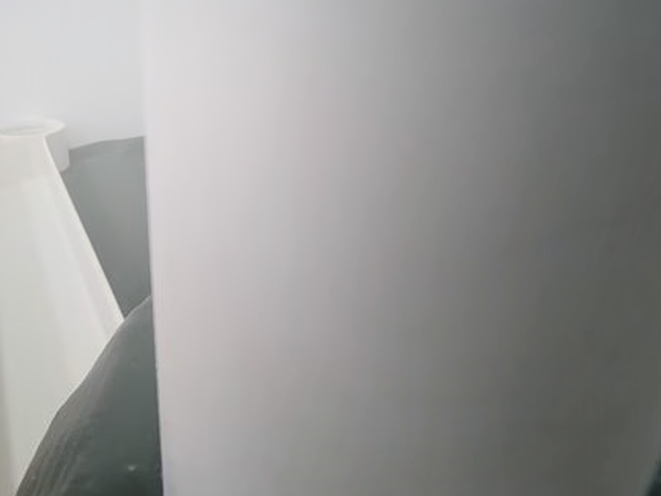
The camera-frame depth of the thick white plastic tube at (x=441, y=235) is 4.9 cm.
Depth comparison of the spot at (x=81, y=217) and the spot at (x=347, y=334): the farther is the spot at (x=81, y=217).
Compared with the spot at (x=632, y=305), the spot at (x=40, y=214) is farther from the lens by 27.8 cm.
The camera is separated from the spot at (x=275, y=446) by 5.7 cm.
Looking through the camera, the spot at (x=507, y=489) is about 5.9 cm away.
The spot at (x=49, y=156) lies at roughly 38.3 cm from the camera.
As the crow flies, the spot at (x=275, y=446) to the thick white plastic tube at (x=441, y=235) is 2.5 cm.
